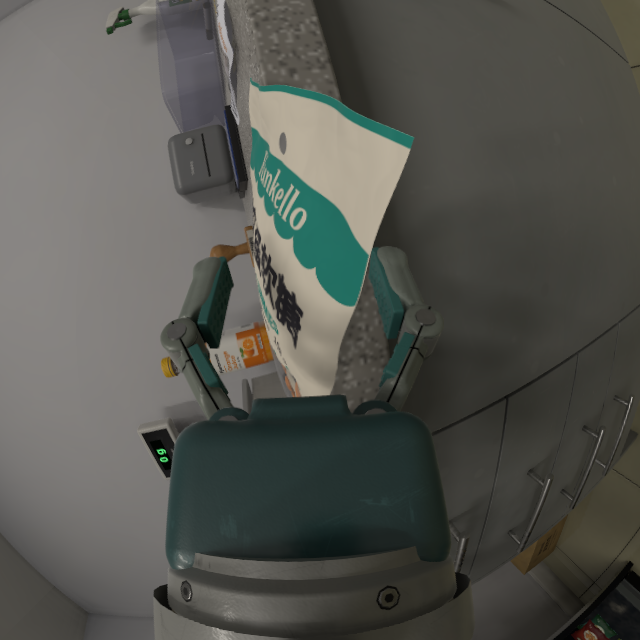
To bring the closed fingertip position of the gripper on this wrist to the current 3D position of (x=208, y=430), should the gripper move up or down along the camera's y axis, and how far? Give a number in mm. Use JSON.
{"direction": "down", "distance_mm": 41}

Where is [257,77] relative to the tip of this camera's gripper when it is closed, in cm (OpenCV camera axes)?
(-2.5, -11.1, 1.0)

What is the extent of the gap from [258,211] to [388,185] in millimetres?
100

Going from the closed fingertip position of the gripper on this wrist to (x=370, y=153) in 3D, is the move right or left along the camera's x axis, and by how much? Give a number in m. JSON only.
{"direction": "right", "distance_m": 0.020}

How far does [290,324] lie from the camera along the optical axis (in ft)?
0.43

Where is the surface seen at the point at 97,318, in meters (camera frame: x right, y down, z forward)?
(-0.580, -0.004, 0.667)

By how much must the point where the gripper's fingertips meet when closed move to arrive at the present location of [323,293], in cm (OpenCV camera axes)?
(0.9, 0.9, -1.6)

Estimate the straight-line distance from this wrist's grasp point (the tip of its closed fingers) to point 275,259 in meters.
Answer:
0.02

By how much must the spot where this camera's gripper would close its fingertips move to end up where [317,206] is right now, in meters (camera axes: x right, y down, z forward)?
(0.007, -0.020, -0.019)

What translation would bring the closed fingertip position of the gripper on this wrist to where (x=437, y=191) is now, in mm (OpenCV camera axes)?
(92, -75, 81)

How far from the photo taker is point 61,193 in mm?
562

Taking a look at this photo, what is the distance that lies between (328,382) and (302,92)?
11.1 centimetres

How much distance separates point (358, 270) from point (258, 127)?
124 millimetres

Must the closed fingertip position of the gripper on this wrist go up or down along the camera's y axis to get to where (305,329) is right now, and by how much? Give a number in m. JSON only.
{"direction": "down", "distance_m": 0.021}

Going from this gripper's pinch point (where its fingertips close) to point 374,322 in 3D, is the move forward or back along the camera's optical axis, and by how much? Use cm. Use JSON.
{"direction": "forward", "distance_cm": 4.7}

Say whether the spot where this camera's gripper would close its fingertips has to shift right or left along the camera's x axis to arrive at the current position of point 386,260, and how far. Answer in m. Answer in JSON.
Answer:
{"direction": "right", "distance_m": 0.032}

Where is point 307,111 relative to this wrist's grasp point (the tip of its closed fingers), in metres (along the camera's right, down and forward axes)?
(0.004, -0.053, -0.030)

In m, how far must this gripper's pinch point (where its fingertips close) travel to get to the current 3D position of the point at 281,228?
0.02

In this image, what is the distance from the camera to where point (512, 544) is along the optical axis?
40.4cm

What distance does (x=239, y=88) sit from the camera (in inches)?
8.63
